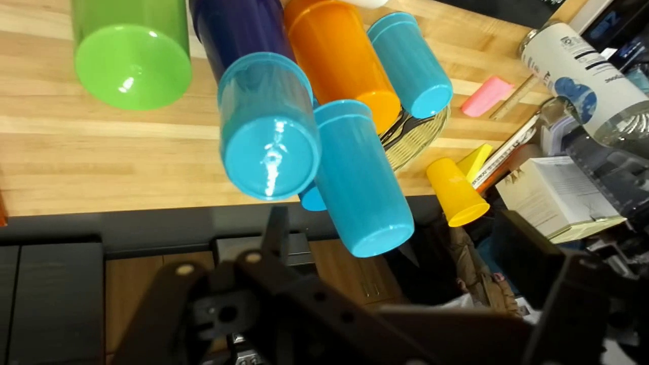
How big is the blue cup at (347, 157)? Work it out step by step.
True size ≈ 12.7 cm
Edge pixels: (326, 104), (385, 252)
Size in the image = √((385 - 326)² + (252 - 104)²) = 159 px
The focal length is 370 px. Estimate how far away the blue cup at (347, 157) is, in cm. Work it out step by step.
Depth = focal length × true size / size in the image = 370 × 12.7 / 159 = 29.6 cm
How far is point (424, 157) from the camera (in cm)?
73.5
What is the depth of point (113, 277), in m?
2.017
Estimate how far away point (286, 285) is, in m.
0.095
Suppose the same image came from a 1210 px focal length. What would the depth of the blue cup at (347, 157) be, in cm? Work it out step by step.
Depth = focal length × true size / size in the image = 1210 × 12.7 / 159 = 96.6 cm
